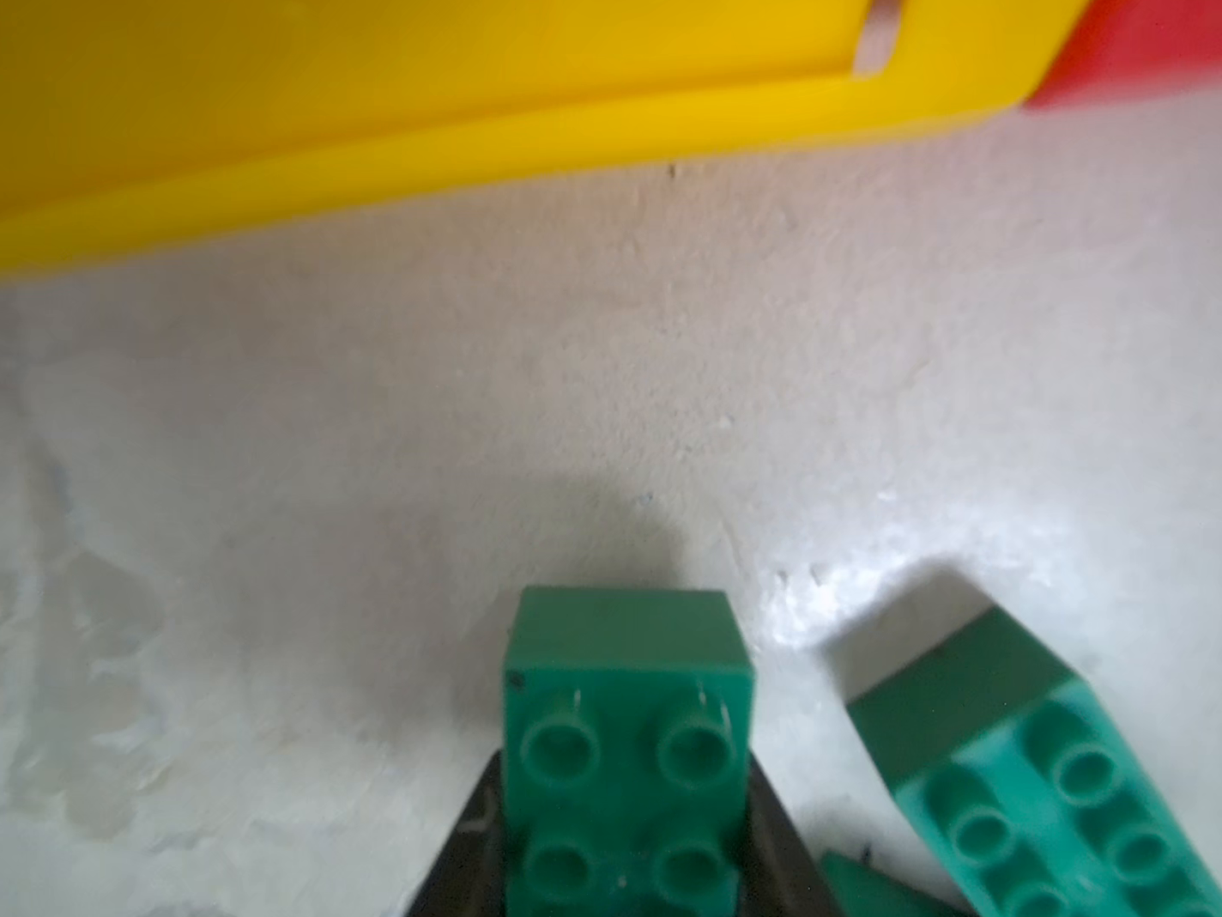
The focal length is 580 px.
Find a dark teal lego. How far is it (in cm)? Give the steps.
Pixel: (628, 668)
Edge pixels: (504, 780), (746, 782)
Apparent span = √((746 - 504)² + (782 - 780)²) = 242 px
True span ≈ 3.1 cm
Depth = focal length · true span / apparent span = 580 · 3.1 / 242 = 7.4 cm
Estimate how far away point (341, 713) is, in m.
0.107
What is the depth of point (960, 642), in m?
0.098
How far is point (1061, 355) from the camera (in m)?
0.089
